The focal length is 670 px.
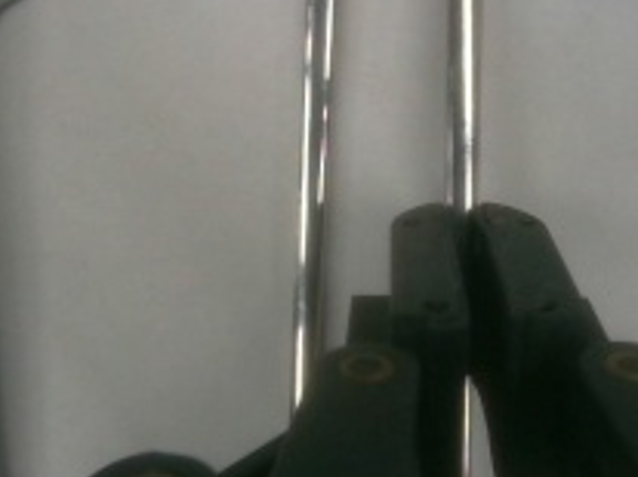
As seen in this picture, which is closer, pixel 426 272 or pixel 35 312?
pixel 426 272

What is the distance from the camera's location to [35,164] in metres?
0.130

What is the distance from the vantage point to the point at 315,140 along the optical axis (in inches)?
4.82

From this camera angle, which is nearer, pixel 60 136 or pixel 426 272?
pixel 426 272

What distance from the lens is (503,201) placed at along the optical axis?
118mm

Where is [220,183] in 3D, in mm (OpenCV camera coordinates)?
(-18, -10, 126)

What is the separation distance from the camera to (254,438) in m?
0.130

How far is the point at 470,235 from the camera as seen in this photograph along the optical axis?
0.095 m

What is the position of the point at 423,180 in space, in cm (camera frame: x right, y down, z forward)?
(1.9, -1.1, 12.1)

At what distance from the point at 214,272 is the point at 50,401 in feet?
0.132

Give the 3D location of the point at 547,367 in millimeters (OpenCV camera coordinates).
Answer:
(25, 14, 70)

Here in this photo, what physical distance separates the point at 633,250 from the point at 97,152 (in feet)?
0.328

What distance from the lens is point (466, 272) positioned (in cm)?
9.2

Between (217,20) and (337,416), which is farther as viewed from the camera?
(217,20)

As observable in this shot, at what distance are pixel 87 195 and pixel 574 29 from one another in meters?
0.094

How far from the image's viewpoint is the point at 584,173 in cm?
11.6

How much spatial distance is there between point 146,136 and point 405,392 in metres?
0.081

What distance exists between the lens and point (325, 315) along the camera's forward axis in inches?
4.95

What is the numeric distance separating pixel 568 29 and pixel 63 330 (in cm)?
10.8

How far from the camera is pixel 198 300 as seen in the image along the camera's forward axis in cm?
12.9

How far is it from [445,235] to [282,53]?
0.168 feet
